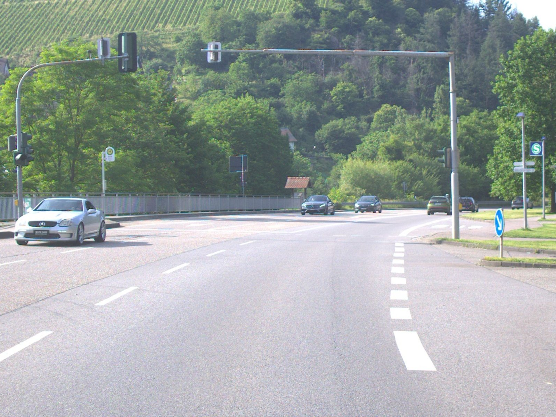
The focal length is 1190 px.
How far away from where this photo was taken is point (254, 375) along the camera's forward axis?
1009cm

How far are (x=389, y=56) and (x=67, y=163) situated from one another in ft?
107

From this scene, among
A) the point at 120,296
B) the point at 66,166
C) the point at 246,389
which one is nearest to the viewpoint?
the point at 246,389

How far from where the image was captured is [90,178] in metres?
68.1

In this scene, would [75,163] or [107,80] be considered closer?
[107,80]

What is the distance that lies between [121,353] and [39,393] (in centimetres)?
235

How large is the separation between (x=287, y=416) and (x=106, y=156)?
61.0 m

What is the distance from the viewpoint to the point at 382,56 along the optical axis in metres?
38.1

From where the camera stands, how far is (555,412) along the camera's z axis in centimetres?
863

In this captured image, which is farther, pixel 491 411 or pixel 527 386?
pixel 527 386

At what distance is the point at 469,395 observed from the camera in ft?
30.4

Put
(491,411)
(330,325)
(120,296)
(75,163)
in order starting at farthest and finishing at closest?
(75,163), (120,296), (330,325), (491,411)

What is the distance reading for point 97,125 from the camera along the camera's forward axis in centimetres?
6538

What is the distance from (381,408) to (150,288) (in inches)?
406

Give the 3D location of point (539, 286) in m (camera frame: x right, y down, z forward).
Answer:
(4.66, 1.38, 21.27)

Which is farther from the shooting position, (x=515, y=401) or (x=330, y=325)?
(x=330, y=325)

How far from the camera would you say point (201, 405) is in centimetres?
852

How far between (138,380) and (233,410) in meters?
1.50

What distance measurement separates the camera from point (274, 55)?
125 feet

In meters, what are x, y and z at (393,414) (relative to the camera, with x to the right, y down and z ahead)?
(0.82, 1.44, 8.41)

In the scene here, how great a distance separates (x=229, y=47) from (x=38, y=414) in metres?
30.9

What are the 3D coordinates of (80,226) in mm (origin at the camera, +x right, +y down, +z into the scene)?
(-5263, 474, 31700)

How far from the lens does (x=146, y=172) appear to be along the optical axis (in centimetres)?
7934
